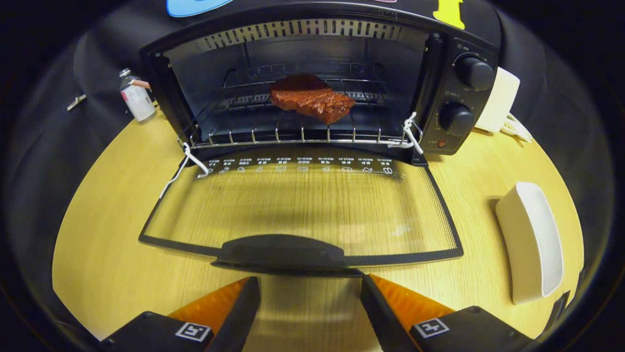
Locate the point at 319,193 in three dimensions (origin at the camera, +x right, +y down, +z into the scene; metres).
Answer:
(0.007, 0.020, 0.204)

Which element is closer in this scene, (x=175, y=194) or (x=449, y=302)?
(x=449, y=302)

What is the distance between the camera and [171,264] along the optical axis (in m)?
0.154

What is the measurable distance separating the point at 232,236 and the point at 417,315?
163 millimetres

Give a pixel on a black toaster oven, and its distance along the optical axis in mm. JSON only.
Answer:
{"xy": [453, 98], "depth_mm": 149}

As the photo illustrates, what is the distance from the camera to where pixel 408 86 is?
0.181m

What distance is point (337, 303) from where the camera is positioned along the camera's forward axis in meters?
0.130

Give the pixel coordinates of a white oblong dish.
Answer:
[530, 241]

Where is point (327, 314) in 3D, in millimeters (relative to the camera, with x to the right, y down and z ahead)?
(12, 119, 124)

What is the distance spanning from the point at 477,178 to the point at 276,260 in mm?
270

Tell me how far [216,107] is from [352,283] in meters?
0.290

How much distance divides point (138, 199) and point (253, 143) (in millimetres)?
190

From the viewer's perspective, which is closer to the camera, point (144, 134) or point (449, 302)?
point (449, 302)

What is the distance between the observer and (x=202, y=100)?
218 mm

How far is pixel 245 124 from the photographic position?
0.260 m

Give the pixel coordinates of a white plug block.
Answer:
[498,101]

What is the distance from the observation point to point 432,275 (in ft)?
0.460

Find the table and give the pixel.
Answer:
(104, 247)

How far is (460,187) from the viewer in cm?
20.7

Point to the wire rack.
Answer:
[301, 133]

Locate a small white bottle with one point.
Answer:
(136, 96)

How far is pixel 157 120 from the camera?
372mm

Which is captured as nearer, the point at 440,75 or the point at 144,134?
the point at 440,75
